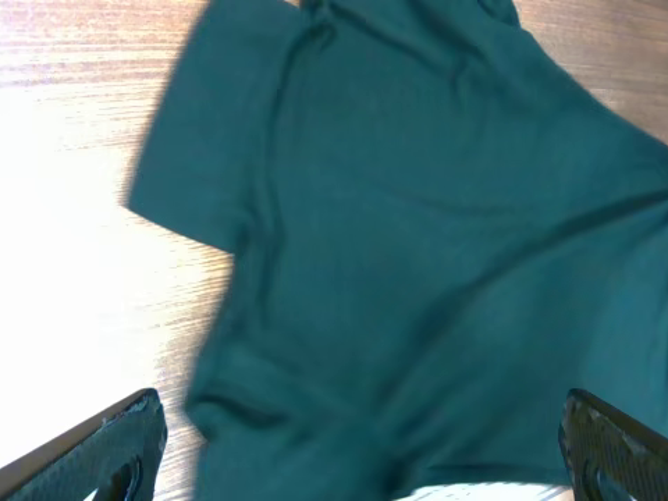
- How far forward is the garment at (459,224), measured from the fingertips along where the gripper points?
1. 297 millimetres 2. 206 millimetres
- 1
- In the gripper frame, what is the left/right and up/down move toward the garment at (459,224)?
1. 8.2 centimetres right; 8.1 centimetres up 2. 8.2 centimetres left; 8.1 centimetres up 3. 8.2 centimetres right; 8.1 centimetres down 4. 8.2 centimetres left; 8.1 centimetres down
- 3
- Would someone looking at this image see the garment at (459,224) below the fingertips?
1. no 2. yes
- 1
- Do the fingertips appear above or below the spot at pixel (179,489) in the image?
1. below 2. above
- 2
